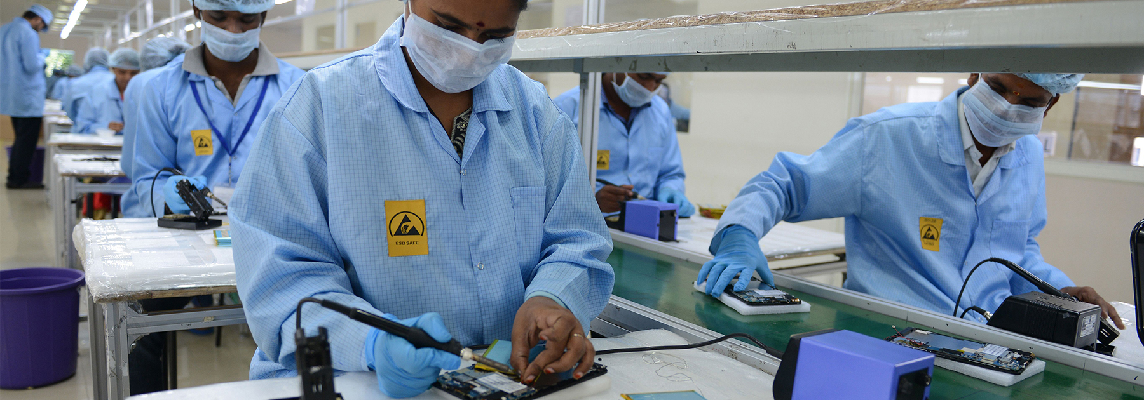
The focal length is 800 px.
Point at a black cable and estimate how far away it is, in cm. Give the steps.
Position in the image: (694, 345)
Endpoints: (596, 352), (782, 352)
Apparent size = 782 - 596 = 186 px
Physical size ≈ 25.5 cm
Depth = focal length × physical size / apparent size = 800 × 25.5 / 186 = 109.7 cm
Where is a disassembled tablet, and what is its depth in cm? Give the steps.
Position in the image: (966, 351)
Endpoints: (886, 338), (1032, 361)
Apparent size = √((1032 - 886)² + (361 - 338)²) = 148 px
Physical size ≈ 21.2 cm
Depth = focal length × physical size / apparent size = 800 × 21.2 / 148 = 114.6 cm
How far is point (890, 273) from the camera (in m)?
1.724
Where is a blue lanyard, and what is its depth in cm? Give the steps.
Position in the image: (247, 122)
Endpoints: (211, 125), (265, 96)
Apparent size = √((265 - 211)² + (125 - 96)²) = 61 px
Physical size ≈ 16.4 cm
Depth = focal length × physical size / apparent size = 800 × 16.4 / 61 = 215.1 cm
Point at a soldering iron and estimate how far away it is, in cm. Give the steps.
Position in the image: (400, 331)
Endpoints: (297, 302), (513, 368)
Apparent size = √((513 - 297)² + (368 - 302)²) = 226 px
Physical size ≈ 23.9 cm
Depth = focal length × physical size / apparent size = 800 × 23.9 / 226 = 84.6 cm
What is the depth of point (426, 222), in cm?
102.0
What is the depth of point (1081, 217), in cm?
303.2
